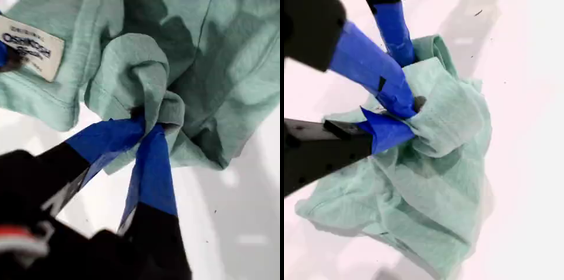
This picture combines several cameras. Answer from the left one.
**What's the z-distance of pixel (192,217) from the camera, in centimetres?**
approx. 21.7 centimetres

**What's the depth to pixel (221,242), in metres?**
approx. 0.209 metres

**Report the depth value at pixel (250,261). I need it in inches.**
approx. 7.9 inches

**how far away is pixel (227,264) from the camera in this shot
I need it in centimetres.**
approx. 21.0 centimetres

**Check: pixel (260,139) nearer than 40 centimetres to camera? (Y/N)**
Y

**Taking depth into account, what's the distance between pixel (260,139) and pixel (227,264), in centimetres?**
approx. 9.6 centimetres

